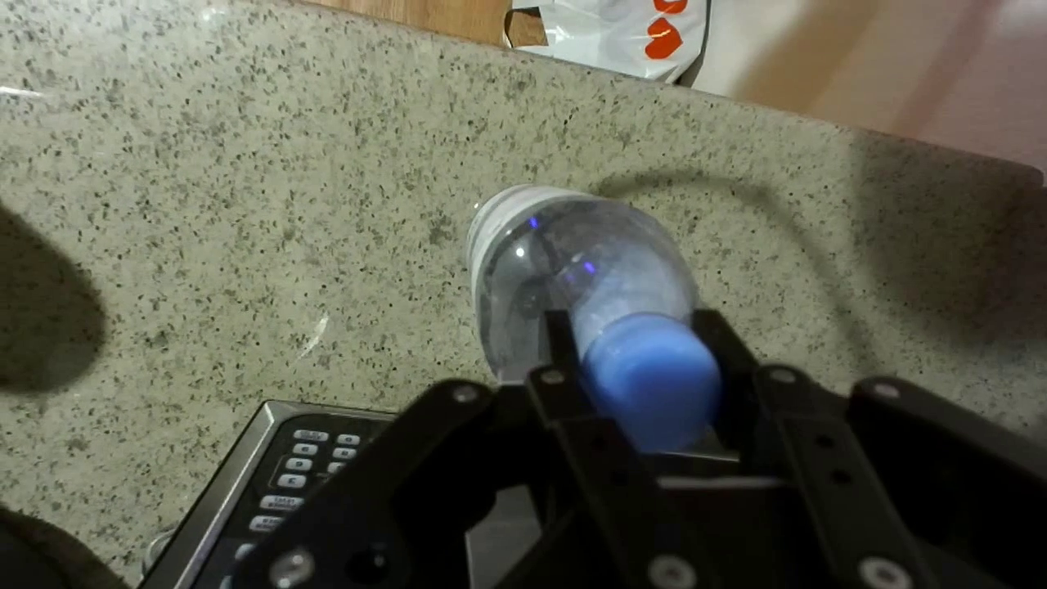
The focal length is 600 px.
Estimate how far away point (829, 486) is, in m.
0.087
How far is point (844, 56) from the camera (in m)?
0.687
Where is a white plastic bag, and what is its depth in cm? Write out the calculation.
Pixel: (634, 38)
Endpoints: (547, 40), (702, 40)
Size in pixels = 702 - 547 = 155 px
Real size: about 27.0 cm
Distance from the camera = focal length * real size / size in pixels = 600 * 27.0 / 155 = 104.5 cm
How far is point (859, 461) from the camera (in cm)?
9.3
